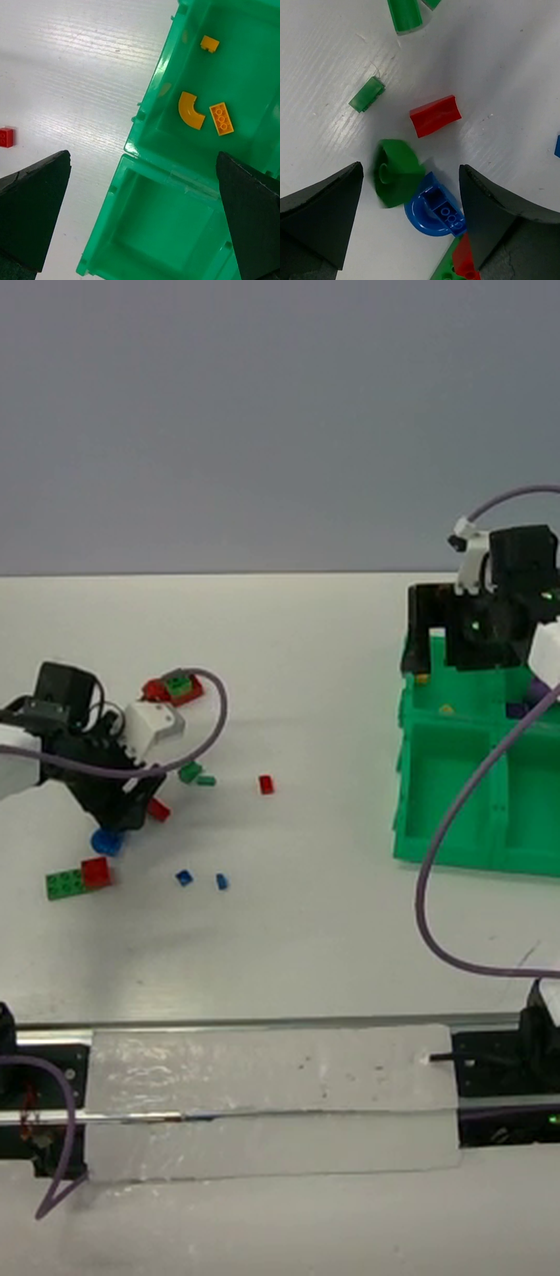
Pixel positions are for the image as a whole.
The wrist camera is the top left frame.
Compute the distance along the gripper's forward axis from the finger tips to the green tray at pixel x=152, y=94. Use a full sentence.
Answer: The fingertips would draw level with the green tray at pixel x=152, y=94 after a forward move of 3 in.
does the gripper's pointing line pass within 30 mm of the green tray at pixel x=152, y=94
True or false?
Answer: true
